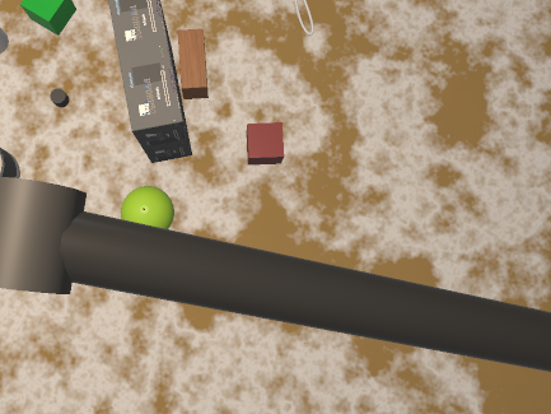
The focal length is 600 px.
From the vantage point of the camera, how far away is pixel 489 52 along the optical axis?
948 mm

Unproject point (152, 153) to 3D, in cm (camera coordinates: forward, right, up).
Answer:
(82.5, -17.3, 7.4)

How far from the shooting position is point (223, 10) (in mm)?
924

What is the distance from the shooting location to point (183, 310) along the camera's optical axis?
2.823ft

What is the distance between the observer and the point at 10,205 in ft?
1.024

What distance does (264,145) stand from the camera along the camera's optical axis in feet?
2.789

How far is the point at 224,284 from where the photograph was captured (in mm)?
351

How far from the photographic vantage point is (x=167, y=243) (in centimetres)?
34.5

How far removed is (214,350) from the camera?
857 millimetres

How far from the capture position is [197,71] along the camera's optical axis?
85.5cm

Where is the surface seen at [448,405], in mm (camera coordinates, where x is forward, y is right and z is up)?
(873, 243, -282)

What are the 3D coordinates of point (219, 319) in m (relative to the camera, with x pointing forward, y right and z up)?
(0.863, -0.082, -0.161)
